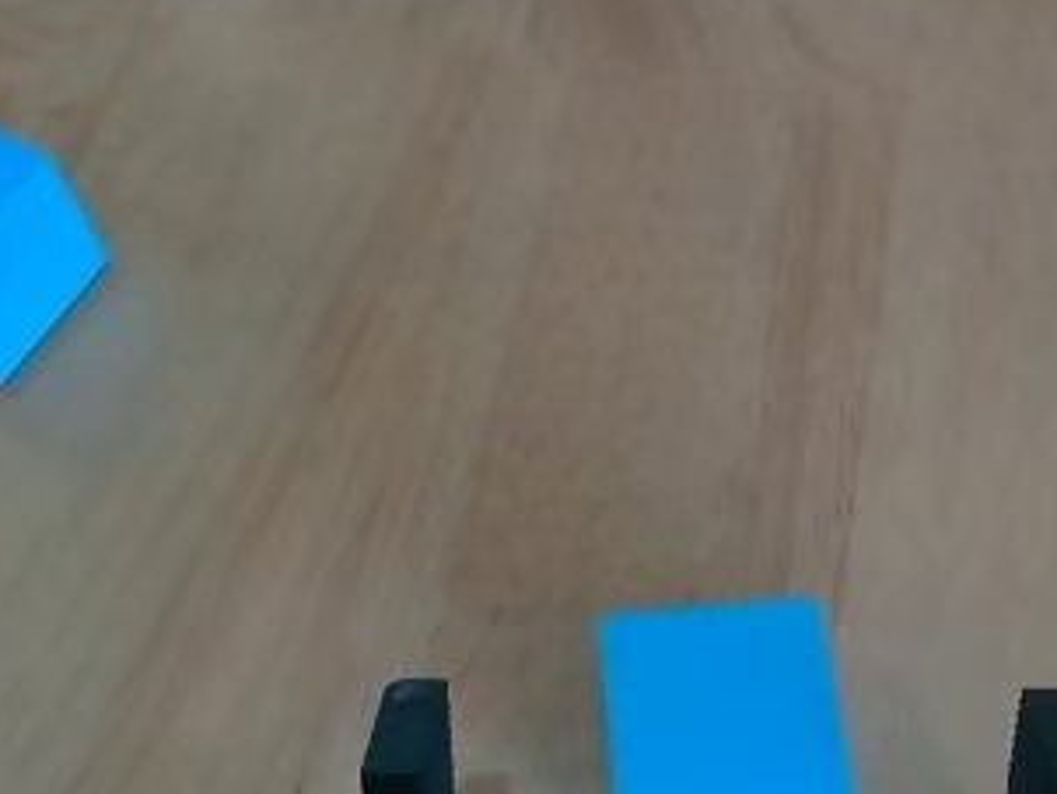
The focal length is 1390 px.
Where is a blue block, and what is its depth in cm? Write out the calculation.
Pixel: (726, 739)
Edge pixels: (609, 749), (842, 727)
Apparent size = sqrt((842 - 609)^2 + (749 - 727)^2) = 234 px
Real size ≈ 3.0 cm
Depth = focal length * real size / apparent size = 1390 * 3.0 / 234 = 17.8 cm
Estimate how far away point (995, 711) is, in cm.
20.7
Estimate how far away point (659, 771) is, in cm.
17.4
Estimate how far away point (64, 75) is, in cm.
27.0
